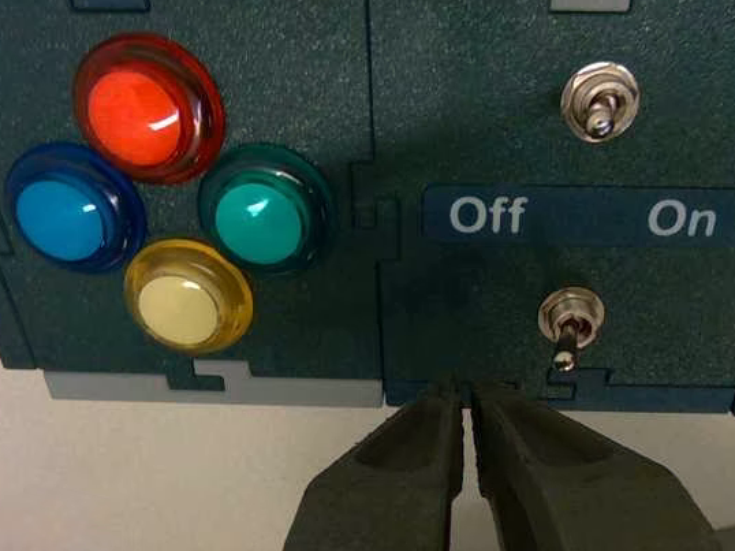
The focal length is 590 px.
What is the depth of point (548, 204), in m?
0.140
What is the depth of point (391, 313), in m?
0.155
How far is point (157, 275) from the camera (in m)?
0.145
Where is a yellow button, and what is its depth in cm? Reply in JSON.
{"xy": [179, 309], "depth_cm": 14.8}
